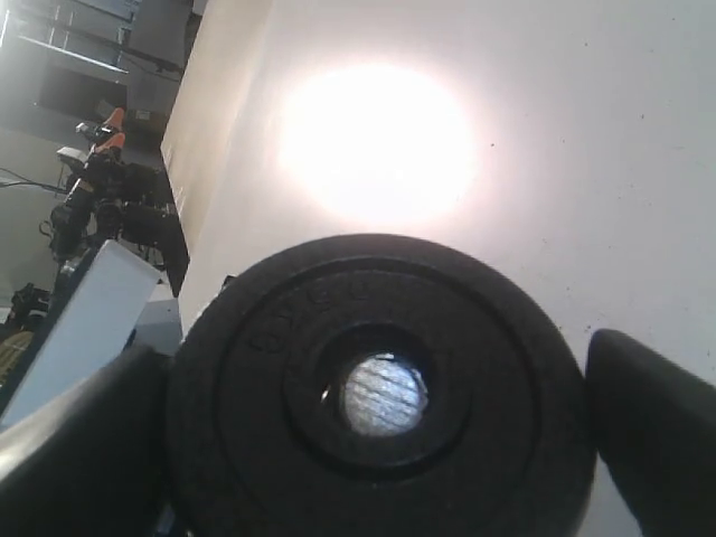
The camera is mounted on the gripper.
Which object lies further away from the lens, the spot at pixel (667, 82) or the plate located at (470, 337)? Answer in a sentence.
Out of the spot at pixel (667, 82) and the plate located at (470, 337), the one further from the camera is the spot at pixel (667, 82).
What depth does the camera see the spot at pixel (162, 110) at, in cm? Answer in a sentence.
From the viewpoint of this photo, the spot at pixel (162, 110) is 284.9 cm away.
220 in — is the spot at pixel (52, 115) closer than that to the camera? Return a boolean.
true
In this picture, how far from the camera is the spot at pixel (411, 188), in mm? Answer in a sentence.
The estimated depth of the spot at pixel (411, 188) from the camera is 370 mm.
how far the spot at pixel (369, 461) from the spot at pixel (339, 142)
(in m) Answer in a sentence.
The 3D distance between the spot at pixel (369, 461) and the spot at pixel (339, 142) comes to 0.426 m.
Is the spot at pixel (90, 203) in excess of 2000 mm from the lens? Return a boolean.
false
